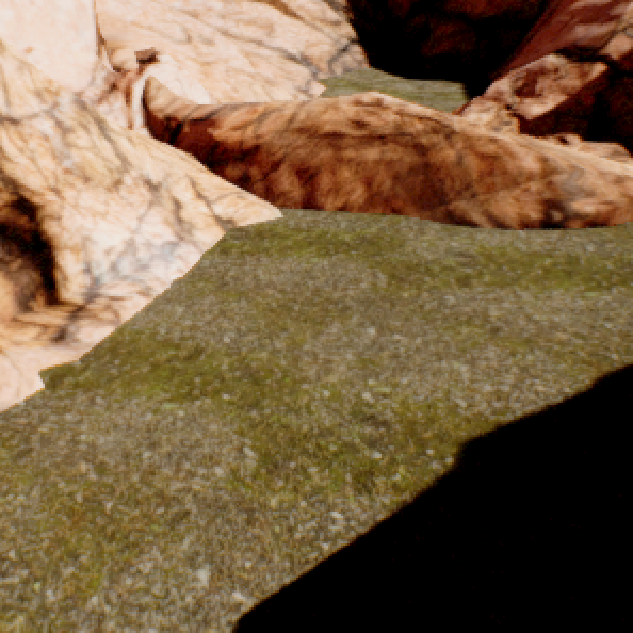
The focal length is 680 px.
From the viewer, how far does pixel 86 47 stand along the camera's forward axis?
1176 centimetres

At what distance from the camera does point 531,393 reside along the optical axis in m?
5.90

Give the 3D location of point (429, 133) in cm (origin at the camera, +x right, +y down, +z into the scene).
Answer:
(161, -262, 959)

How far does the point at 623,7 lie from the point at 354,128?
6385 millimetres

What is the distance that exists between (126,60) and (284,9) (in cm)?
776

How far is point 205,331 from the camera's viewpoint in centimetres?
699

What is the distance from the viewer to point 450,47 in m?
18.2

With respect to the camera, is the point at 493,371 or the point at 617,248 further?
the point at 617,248

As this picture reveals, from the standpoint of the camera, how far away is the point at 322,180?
984cm

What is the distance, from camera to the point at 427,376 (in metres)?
6.25

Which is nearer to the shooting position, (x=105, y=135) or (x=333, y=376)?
(x=333, y=376)

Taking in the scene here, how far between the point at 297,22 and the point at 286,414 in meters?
15.6

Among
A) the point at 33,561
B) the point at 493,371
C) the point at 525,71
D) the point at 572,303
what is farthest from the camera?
the point at 525,71

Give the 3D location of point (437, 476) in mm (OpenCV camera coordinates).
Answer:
(835, 1080, 5229)

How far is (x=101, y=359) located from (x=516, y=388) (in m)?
3.77

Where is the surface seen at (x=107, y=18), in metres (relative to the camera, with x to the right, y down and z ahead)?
(-4.77, -6.77, 14.31)

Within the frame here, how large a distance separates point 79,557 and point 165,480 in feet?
2.61

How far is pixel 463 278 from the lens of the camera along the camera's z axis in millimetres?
7664

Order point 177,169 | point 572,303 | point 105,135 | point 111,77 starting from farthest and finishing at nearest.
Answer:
1. point 111,77
2. point 177,169
3. point 105,135
4. point 572,303

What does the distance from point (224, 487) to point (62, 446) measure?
141 centimetres

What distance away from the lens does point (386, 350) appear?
6.64 meters

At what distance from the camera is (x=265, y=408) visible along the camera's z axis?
5959 mm

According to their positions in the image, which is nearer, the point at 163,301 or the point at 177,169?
the point at 163,301
